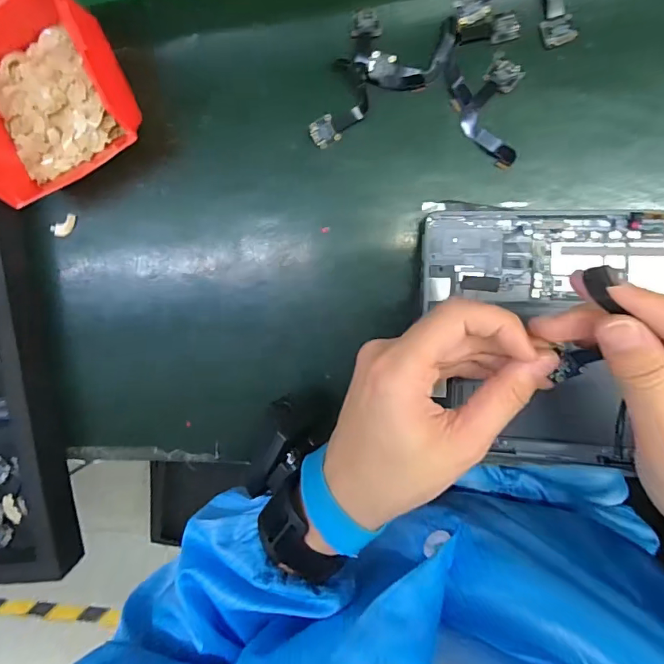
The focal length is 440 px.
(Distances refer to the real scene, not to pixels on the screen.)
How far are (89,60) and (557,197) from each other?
34.3 centimetres

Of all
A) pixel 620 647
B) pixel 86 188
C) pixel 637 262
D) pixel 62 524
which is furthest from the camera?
pixel 62 524

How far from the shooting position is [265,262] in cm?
34.1

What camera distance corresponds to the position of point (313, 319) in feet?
1.146

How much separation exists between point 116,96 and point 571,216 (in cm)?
33.2

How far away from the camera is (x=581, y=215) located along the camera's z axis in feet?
0.970

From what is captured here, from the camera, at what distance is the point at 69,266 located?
357mm

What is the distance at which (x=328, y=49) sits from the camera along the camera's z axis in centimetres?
30.8

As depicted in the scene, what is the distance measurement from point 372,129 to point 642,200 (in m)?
0.194

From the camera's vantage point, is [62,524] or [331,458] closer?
[331,458]

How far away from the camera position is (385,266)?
0.343 m

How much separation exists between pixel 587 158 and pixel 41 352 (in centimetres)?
45.5

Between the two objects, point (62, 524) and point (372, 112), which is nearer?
point (372, 112)

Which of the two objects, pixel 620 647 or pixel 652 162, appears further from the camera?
pixel 652 162

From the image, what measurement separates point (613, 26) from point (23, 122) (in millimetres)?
450

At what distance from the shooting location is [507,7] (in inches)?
11.52

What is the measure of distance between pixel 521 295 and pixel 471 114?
13.5 centimetres

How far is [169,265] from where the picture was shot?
35.1cm

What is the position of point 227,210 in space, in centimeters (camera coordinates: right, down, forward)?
(-8.7, -10.0, 34.0)

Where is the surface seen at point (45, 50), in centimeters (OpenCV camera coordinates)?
(-23.1, -22.6, 30.6)

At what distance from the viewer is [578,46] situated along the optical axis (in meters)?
0.299

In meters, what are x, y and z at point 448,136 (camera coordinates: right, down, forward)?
(0.085, -0.147, 0.317)

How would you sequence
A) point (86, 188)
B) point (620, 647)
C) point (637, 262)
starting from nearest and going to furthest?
1. point (620, 647)
2. point (637, 262)
3. point (86, 188)
